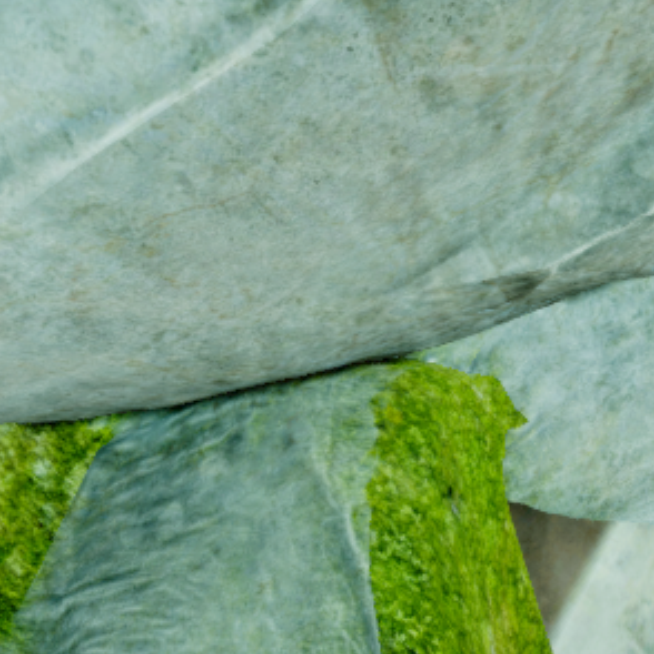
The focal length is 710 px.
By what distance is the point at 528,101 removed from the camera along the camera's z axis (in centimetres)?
108

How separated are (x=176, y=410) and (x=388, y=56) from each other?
1231mm

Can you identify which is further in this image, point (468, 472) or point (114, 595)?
point (468, 472)

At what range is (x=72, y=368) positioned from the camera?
149cm

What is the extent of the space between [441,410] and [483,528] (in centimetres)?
31

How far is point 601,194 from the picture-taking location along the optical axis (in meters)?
1.31

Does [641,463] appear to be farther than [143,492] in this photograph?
Yes

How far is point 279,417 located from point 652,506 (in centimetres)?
123

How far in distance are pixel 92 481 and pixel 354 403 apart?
697 millimetres

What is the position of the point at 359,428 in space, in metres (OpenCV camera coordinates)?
(0.08, 0.22, 1.63)

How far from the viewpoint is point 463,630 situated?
1450 mm

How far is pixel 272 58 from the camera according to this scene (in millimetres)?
895

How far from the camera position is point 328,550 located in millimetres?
1423

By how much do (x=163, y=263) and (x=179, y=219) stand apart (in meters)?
0.12

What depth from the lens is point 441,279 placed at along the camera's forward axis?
4.73 feet

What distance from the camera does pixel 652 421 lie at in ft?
6.68

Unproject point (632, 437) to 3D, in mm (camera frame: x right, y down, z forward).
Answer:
(893, 310, 2049)

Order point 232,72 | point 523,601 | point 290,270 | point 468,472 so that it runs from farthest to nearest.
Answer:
point 523,601 → point 468,472 → point 290,270 → point 232,72

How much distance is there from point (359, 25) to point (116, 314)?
71 centimetres

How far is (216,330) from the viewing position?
1.45 metres

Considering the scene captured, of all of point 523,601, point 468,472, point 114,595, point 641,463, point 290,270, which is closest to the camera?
point 290,270

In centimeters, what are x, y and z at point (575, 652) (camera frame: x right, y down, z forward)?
(69, 88, 203)

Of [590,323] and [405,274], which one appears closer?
[405,274]
